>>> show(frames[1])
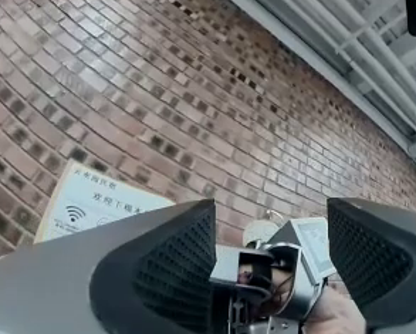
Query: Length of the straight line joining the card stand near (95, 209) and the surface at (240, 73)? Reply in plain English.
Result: distance from the card stand near (95, 209) to the surface at (240, 73) is roughly 104 centimetres
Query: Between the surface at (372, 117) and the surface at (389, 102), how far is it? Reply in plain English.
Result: The segment joining the surface at (389, 102) and the surface at (372, 117) has a length of 22 centimetres.
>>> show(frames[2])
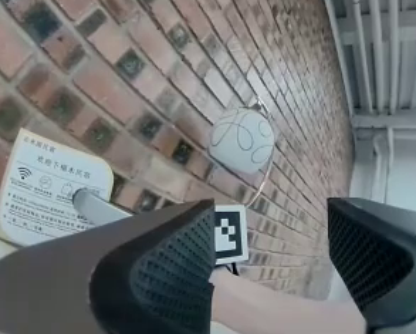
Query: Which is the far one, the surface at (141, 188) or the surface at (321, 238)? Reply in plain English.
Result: Of the pair the surface at (141, 188) and the surface at (321, 238), the one farther out is the surface at (321, 238).
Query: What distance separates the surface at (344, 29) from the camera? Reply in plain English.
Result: The surface at (344, 29) sits 139 centimetres from the camera.
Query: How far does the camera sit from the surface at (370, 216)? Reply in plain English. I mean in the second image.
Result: The camera is separated from the surface at (370, 216) by 7 centimetres.
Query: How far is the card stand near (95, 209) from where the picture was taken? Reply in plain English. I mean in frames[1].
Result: The card stand near (95, 209) is at a depth of 18 centimetres.
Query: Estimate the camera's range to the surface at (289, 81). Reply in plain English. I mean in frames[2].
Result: The camera sees the surface at (289, 81) at a depth of 77 centimetres.
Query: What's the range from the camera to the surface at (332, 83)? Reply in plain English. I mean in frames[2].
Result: Relative to the camera, the surface at (332, 83) sits at a depth of 132 centimetres.
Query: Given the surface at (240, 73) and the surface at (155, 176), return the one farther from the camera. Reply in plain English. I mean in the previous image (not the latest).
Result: Comparing the surface at (240, 73) with the surface at (155, 176), the object at greater depth is the surface at (240, 73).
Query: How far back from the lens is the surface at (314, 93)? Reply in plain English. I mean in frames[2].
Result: The camera sees the surface at (314, 93) at a depth of 103 centimetres.
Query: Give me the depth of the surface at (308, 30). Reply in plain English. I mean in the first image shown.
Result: The range from the camera to the surface at (308, 30) is 159 centimetres.
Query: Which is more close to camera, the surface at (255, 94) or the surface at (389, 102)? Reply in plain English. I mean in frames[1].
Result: Comparing the surface at (255, 94) with the surface at (389, 102), the nearer to the camera is the surface at (255, 94).
